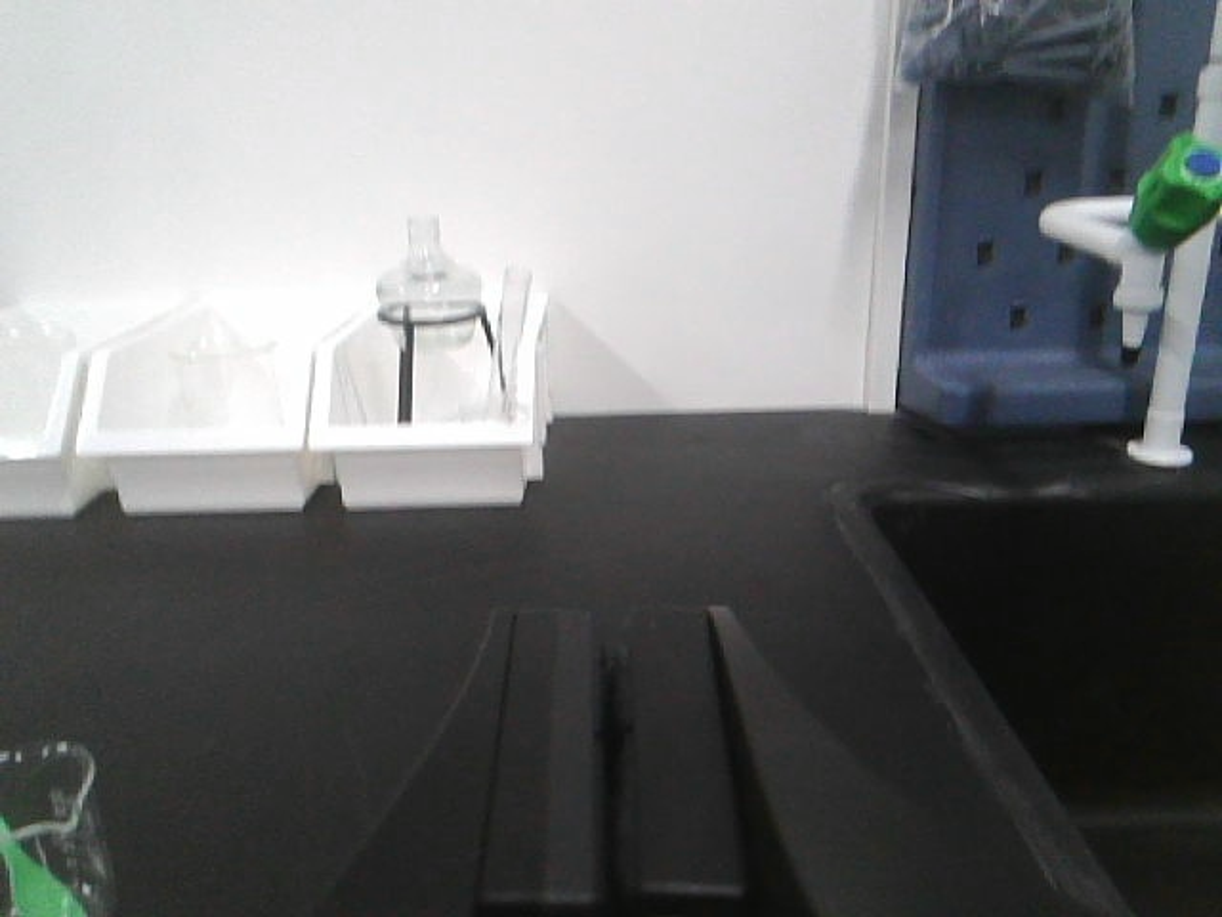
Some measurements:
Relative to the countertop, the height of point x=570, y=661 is 217 mm.
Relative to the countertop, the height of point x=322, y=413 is 73 mm.
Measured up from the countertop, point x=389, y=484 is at 18 mm.
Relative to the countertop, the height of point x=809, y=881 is 223 mm.
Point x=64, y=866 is 30 mm above the countertop.
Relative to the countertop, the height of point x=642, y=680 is 216 mm.
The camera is 275 mm above the countertop.
